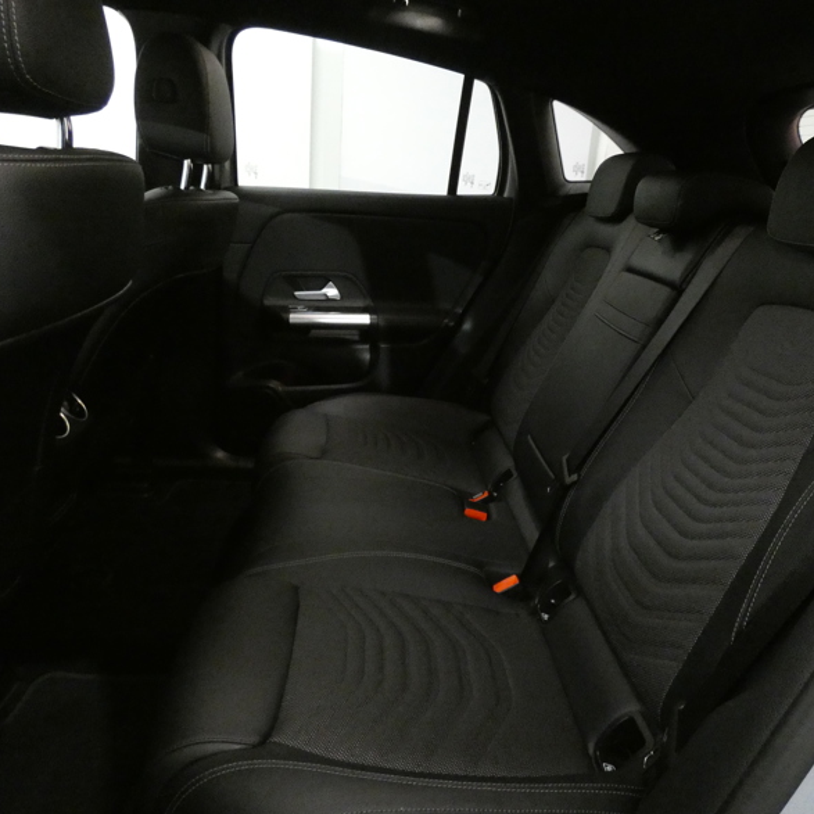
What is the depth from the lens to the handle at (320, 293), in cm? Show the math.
Edge pixels: (293, 294), (340, 293)
Actual size parallel to the image plane ≈ 12.4 cm
Apparent size = √((340 − 293)² + (294 − 293)²) = 47 px
Focal length ≈ 640 px
Depth = focal length × actual size / apparent size = 640 × 12.4 / 47 = 168.9 cm
